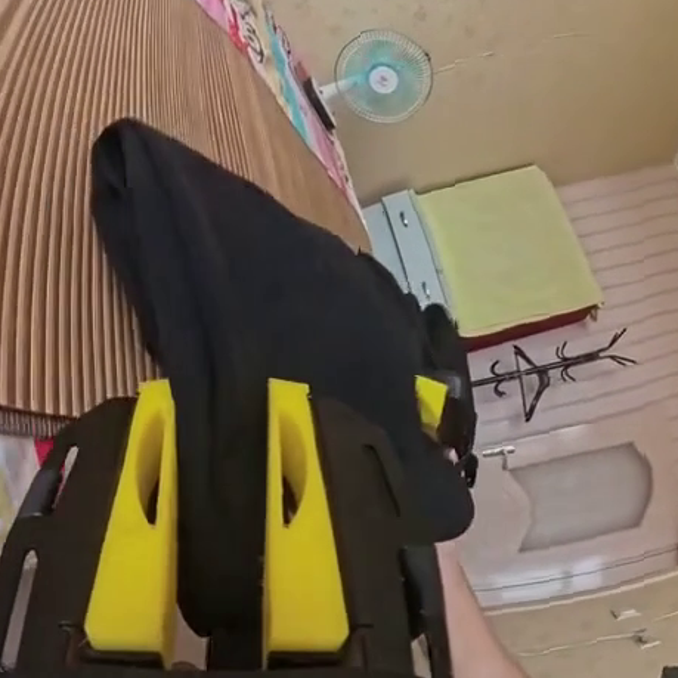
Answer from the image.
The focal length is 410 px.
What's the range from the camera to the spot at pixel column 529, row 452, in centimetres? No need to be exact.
270 centimetres.
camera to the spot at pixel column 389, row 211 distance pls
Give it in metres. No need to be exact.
2.77 metres.
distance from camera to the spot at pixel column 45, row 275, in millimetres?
206 millimetres.
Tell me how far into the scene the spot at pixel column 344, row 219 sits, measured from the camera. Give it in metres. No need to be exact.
1.33 metres.
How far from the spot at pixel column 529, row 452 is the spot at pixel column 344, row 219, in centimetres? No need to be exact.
219 centimetres.
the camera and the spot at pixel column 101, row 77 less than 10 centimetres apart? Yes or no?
No.
